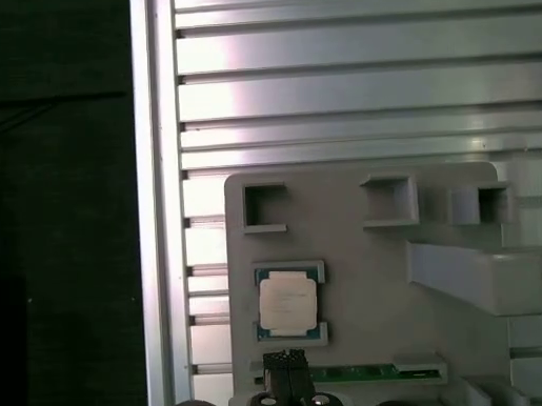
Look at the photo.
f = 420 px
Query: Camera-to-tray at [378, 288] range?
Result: 33.1 cm.
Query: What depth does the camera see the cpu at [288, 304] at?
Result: 31.6 cm.
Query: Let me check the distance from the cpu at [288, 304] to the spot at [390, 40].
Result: 23.1 cm.
